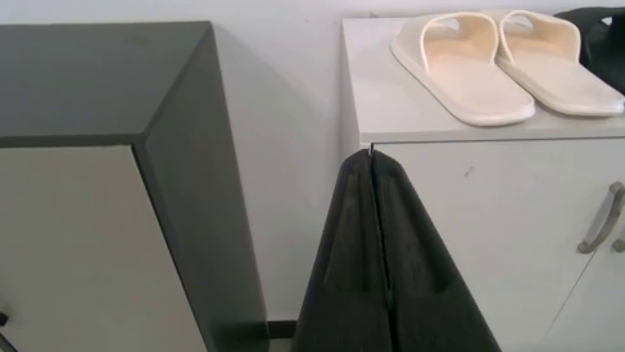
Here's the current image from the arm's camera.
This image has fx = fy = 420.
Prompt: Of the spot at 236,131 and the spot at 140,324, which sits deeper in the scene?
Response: the spot at 236,131

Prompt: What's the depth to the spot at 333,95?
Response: around 22.6 inches

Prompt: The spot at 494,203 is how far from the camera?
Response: around 14.0 inches

